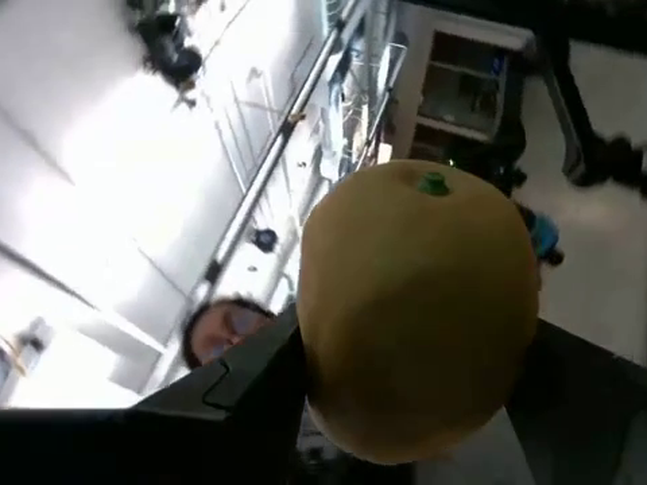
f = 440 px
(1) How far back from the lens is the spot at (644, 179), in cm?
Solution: 69.3 centimeters.
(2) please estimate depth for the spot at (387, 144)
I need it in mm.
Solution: 5026 millimeters.
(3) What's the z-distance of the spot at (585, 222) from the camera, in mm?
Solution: 3304 millimeters.
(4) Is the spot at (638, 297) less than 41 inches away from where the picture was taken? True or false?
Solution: False.
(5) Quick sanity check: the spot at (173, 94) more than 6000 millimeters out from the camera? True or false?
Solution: False.
